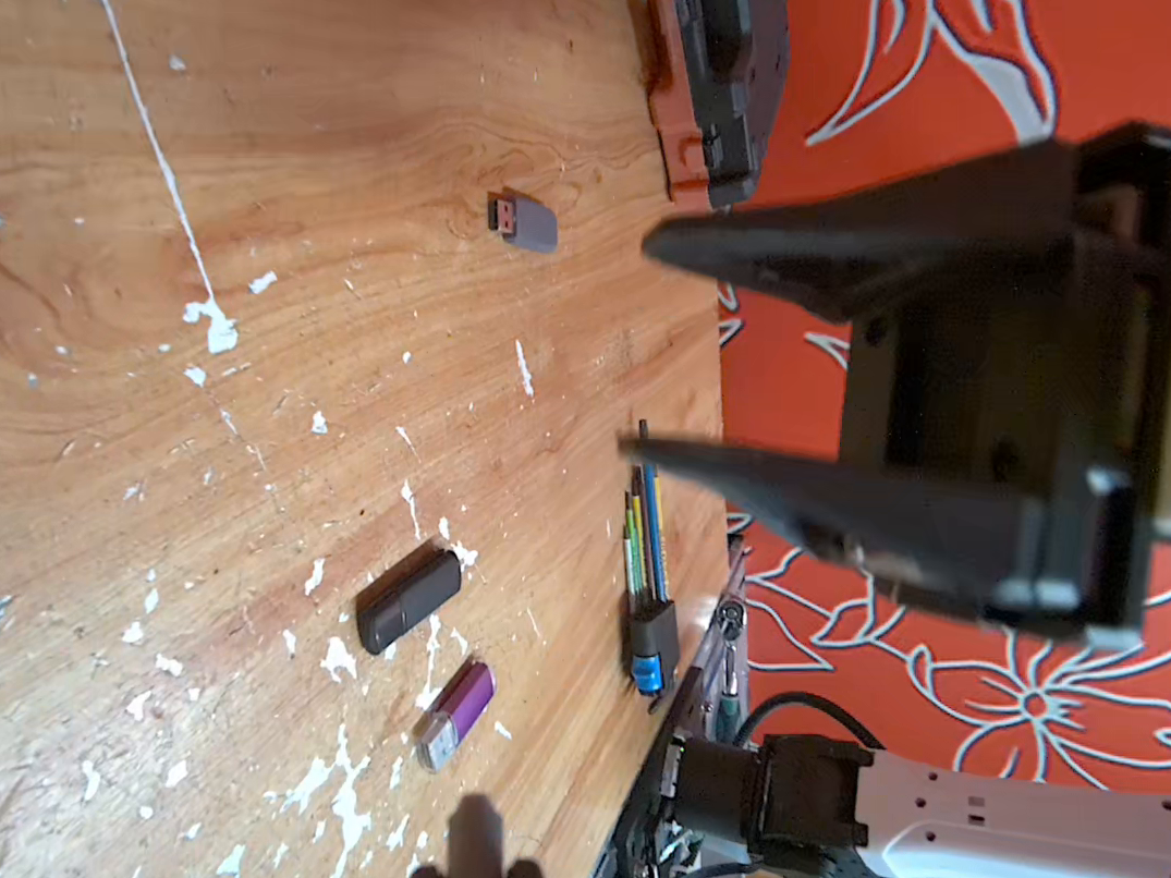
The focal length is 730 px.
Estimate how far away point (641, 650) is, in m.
0.466
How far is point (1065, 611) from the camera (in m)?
0.166
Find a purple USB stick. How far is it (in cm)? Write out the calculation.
Location: (451, 718)
Opposite edges: (420, 763), (487, 668)
Size in pixels = √((487 - 420)² + (763 - 668)²) = 116 px
True size ≈ 4.7 cm
Distance = focal length × true size / size in pixels = 730 × 4.7 / 116 = 29.6 cm
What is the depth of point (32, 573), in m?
0.156
